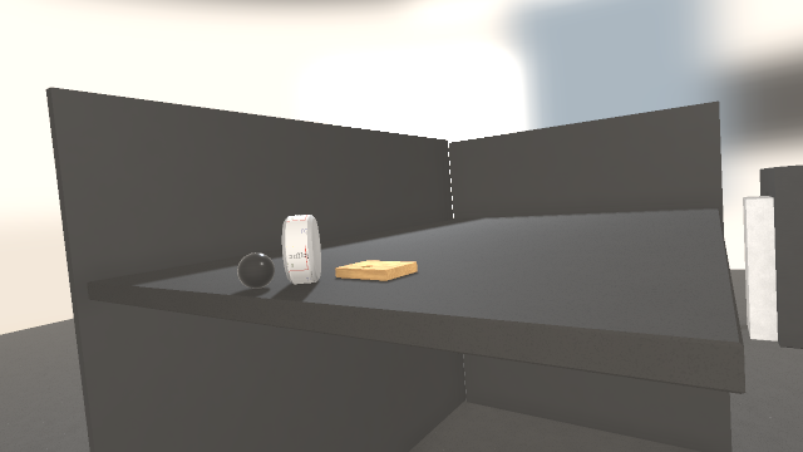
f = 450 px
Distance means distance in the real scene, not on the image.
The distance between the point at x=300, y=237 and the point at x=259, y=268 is 2.5 inches.
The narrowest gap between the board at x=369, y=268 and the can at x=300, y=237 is 0.7 inches.
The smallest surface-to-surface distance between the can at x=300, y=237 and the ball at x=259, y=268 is 0.7 inches.
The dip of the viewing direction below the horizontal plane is 3 deg.
